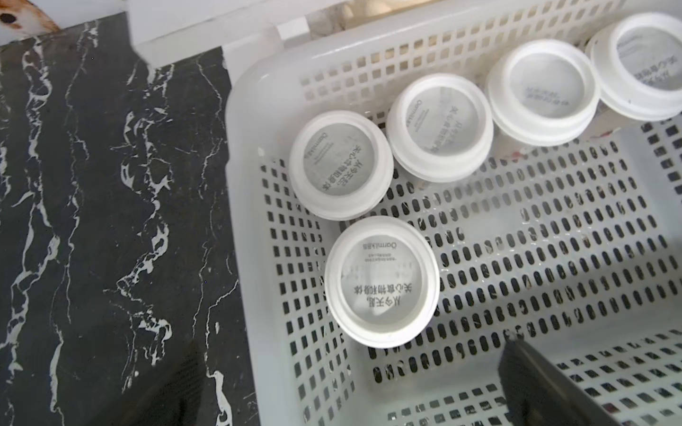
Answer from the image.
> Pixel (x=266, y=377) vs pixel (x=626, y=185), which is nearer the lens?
pixel (x=266, y=377)
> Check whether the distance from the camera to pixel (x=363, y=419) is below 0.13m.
no
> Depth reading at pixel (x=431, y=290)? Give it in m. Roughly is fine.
0.19m
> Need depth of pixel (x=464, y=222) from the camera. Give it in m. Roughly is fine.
0.27m
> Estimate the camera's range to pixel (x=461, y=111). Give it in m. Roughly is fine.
0.20m
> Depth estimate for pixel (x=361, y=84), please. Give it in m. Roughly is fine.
0.23m
